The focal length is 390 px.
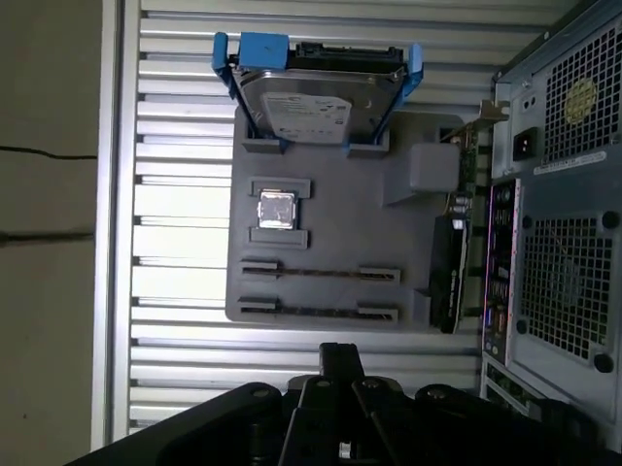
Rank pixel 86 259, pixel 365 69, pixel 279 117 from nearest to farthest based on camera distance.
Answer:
pixel 365 69
pixel 279 117
pixel 86 259

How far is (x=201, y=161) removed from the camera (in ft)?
1.206

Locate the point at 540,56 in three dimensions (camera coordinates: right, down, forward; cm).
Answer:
(18.2, -14.3, 30.1)

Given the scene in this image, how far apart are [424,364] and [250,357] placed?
6.61 inches

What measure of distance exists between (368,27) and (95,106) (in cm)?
107.0

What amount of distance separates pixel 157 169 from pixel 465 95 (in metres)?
0.305

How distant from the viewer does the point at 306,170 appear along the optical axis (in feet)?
1.182

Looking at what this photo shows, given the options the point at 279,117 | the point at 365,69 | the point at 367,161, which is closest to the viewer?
the point at 365,69

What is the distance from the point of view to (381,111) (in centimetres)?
26.4

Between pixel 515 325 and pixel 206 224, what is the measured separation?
0.933 feet

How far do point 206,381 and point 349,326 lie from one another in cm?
14.9

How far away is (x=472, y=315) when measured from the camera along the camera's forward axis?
1.221 feet

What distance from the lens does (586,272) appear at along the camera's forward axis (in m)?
0.234

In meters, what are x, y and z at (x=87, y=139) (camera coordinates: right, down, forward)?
(-0.672, -0.294, 1.145)

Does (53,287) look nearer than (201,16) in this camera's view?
No

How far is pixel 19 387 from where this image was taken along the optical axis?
1160 mm

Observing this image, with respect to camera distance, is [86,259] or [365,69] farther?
[86,259]

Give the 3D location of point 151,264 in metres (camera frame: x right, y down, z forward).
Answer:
(-0.155, 0.027, 0.370)

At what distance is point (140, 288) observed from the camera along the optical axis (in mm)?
370

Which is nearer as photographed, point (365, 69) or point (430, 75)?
point (365, 69)

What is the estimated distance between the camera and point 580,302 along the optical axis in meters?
0.241

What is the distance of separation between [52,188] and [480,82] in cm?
121.5

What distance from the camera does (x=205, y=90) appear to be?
0.368m
